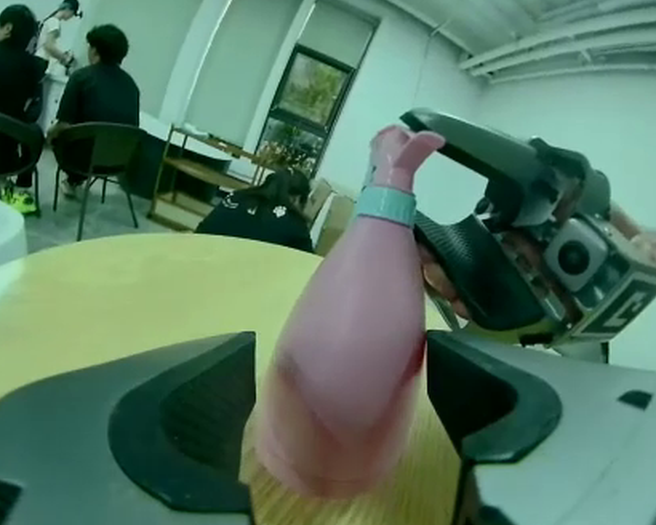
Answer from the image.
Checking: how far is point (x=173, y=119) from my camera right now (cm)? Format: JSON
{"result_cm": 192.0}
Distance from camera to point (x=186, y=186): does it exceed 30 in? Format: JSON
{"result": true}
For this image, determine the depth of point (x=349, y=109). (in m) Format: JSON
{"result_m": 2.107}
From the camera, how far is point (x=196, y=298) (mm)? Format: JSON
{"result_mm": 210}
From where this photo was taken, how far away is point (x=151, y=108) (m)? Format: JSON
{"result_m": 1.909}
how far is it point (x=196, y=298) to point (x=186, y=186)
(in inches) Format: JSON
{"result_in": 75.3}
